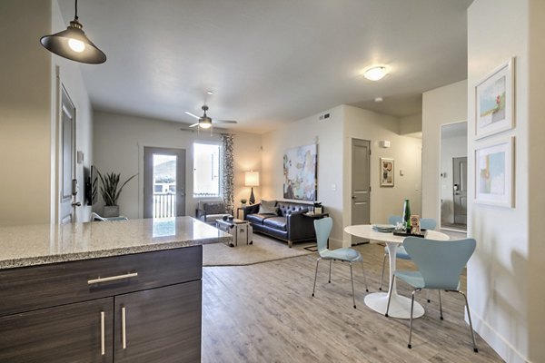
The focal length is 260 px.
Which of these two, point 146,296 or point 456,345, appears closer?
point 146,296

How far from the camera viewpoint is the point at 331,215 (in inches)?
208

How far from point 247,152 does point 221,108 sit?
2441 mm

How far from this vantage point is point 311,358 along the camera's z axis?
6.06 ft

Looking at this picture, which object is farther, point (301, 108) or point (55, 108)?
point (301, 108)

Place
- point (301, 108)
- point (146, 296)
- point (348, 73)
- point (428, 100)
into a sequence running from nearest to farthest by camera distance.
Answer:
point (146, 296) → point (348, 73) → point (428, 100) → point (301, 108)

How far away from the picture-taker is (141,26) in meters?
2.53

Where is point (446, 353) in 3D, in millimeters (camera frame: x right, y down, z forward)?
(1294, 1280, 1917)

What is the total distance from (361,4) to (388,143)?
3.89m

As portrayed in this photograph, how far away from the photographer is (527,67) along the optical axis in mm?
1700

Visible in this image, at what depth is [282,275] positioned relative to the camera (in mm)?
3490

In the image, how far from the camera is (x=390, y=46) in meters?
2.88

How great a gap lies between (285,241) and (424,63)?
386cm

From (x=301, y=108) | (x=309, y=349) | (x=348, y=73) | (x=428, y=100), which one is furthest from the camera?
(x=301, y=108)

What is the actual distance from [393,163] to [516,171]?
4.08 meters

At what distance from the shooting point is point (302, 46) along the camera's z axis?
2.89 metres

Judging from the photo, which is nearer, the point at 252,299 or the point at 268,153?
the point at 252,299

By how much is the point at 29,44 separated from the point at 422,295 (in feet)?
14.5

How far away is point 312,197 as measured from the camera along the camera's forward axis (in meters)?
5.80

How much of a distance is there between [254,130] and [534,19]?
20.1 feet

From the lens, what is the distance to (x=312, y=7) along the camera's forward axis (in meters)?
2.25

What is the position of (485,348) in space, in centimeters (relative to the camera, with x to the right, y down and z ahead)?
(164, 128, 198)

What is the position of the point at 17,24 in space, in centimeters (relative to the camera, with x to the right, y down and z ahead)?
(-198, -123, 200)
